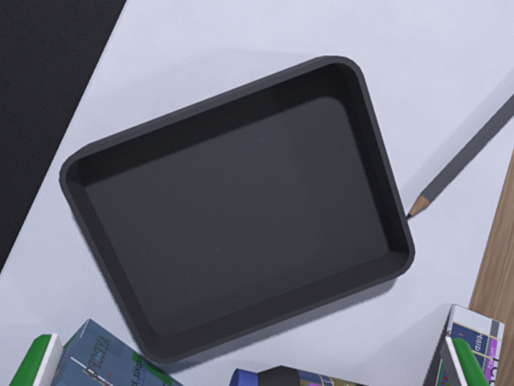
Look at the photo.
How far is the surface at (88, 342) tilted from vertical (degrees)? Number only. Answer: 0
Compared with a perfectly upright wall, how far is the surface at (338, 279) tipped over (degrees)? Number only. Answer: 0
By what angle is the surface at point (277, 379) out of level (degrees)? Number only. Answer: 75
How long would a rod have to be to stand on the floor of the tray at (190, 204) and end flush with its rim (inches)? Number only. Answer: 1
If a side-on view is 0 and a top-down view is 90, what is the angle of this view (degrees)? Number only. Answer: 74
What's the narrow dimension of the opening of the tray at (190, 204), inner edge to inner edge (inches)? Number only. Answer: 5
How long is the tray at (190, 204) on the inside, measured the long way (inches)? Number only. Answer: 7
